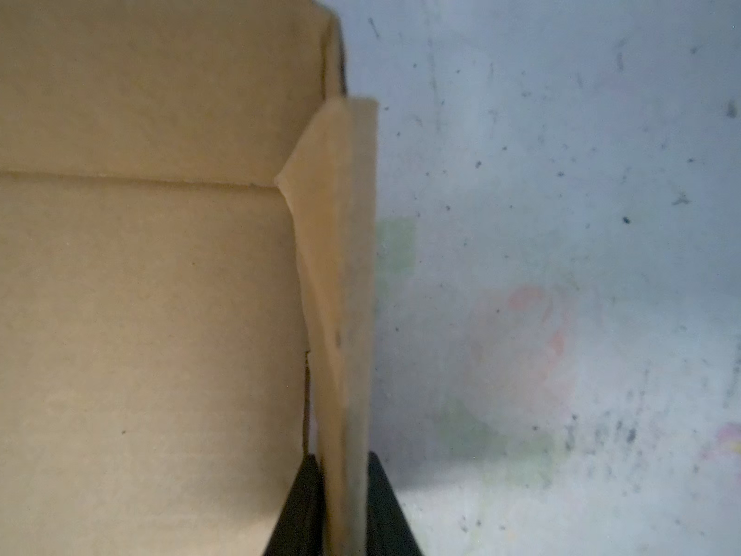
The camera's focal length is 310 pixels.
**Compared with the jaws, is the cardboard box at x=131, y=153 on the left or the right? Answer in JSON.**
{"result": "left"}

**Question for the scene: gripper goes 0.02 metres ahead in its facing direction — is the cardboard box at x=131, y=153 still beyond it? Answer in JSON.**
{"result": true}

